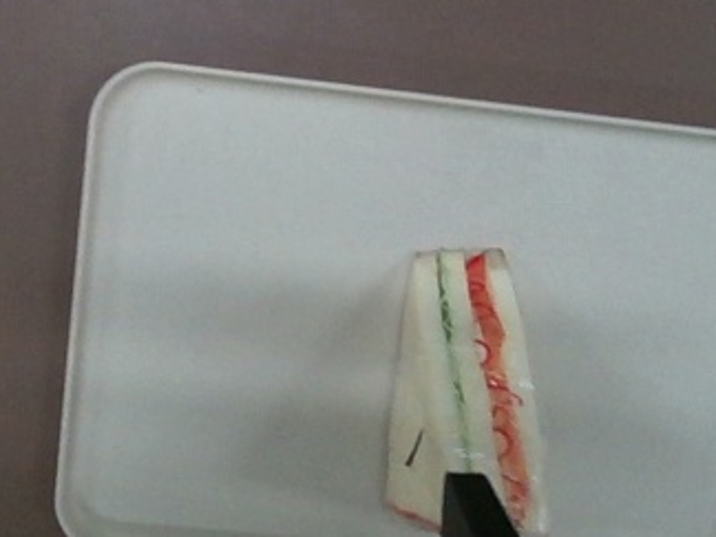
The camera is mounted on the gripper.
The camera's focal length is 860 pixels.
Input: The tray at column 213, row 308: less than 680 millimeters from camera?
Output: Yes
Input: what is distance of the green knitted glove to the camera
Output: This image doesn't seem to have a green knitted glove in it.
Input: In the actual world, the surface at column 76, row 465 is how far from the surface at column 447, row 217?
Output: ~236 millimeters
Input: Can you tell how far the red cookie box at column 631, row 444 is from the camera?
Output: I don't see any red cookie box in this image.
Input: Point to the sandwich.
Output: column 474, row 398
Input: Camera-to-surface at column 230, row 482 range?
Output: ~464 millimeters
